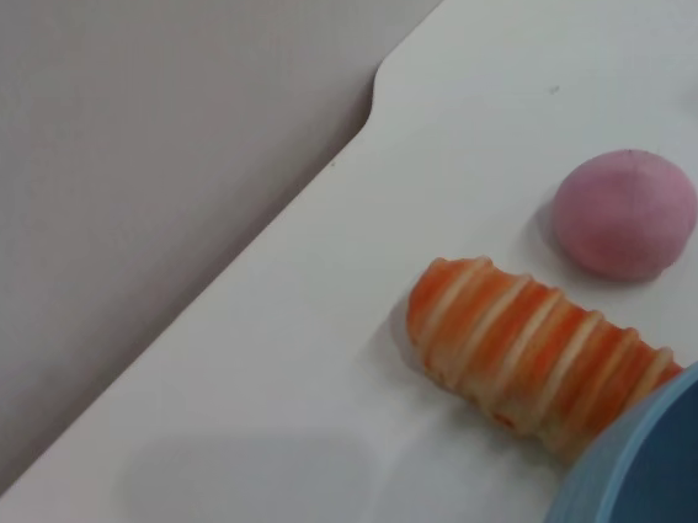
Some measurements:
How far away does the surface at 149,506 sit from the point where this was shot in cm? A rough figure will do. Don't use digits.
Thirty-two centimetres.
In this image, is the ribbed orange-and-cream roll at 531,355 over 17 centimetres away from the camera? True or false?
True.
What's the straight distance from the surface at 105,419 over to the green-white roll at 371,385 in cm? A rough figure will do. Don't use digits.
Green-white roll not found.
